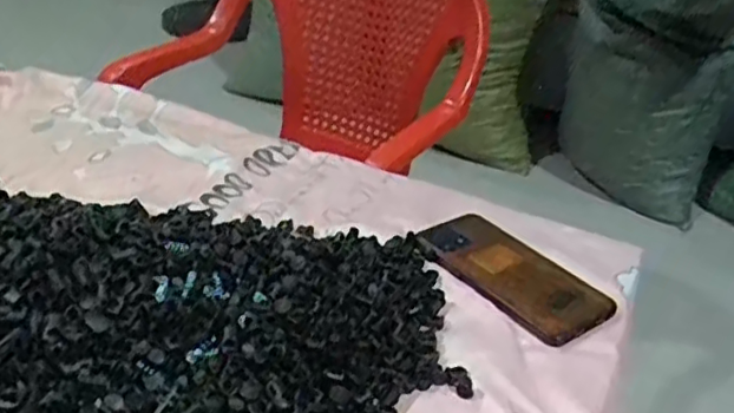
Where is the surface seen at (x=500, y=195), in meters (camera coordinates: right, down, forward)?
(0.352, -0.029, 1.889)

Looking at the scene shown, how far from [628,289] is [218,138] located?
44.3cm

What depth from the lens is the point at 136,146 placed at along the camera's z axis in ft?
2.459

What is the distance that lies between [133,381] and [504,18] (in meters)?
1.613

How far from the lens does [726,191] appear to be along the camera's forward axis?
5.744 feet

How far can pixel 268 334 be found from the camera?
46.7cm

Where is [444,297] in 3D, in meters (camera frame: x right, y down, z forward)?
(0.059, 0.070, 0.549)

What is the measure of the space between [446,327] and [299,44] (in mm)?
639

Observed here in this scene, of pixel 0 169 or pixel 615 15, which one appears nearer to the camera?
pixel 0 169

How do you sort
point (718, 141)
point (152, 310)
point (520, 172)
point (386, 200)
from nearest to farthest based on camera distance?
point (152, 310), point (386, 200), point (718, 141), point (520, 172)

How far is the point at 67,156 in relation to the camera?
72.4cm

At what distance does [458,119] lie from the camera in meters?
0.861

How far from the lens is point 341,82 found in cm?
104.4

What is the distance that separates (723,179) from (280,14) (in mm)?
1213

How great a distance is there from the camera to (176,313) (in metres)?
0.476

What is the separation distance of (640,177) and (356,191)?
1253mm

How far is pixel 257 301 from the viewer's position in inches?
19.17

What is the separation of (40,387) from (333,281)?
194 millimetres

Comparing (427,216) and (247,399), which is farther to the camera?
(427,216)

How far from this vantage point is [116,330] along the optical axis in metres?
0.461

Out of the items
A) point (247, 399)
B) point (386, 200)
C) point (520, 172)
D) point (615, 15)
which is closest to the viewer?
point (247, 399)

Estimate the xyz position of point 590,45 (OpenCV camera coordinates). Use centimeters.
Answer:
(45.9, -33.1, 147.4)

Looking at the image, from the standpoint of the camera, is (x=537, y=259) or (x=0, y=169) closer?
(x=537, y=259)
